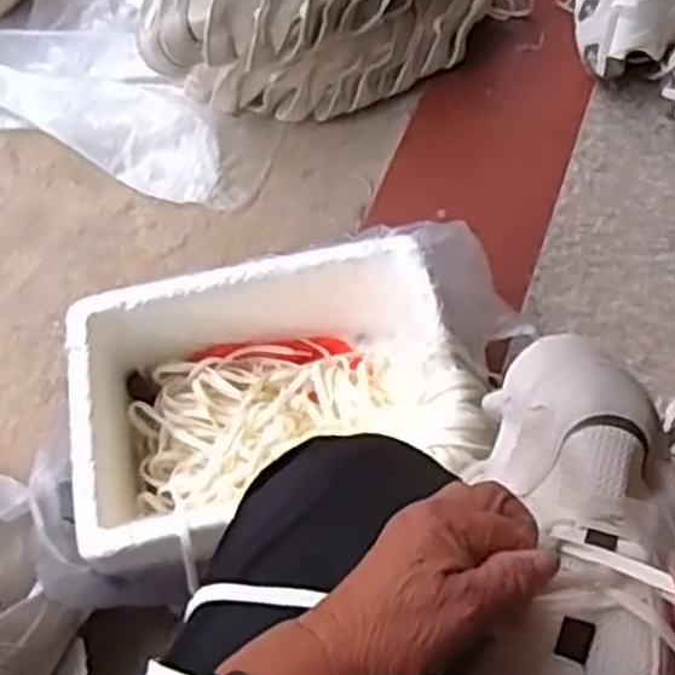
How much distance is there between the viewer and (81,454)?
2.602 ft

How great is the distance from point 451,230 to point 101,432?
379mm

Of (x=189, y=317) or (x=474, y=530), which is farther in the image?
(x=189, y=317)

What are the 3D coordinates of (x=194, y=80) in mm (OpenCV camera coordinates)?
(-184, -339, 1194)

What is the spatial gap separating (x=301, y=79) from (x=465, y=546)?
884mm

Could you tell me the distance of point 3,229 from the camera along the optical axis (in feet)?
3.972

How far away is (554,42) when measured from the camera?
1.199m

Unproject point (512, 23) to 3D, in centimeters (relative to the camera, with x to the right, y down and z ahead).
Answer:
(24.6, -44.0, 121.8)

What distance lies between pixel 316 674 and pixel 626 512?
0.584 ft

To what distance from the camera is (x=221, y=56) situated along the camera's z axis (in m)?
1.051

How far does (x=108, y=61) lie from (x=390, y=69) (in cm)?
41.1

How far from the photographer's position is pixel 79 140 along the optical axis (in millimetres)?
1198

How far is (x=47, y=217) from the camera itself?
120.4cm

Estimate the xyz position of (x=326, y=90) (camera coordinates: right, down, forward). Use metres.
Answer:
(-0.012, -0.324, 1.167)

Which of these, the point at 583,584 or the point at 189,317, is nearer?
the point at 583,584

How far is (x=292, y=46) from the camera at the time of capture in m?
1.066

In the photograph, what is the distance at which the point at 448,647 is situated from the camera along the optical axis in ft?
1.200

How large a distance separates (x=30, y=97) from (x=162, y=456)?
58.0 centimetres

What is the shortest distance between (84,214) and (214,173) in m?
0.177

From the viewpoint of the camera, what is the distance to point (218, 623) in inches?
18.54
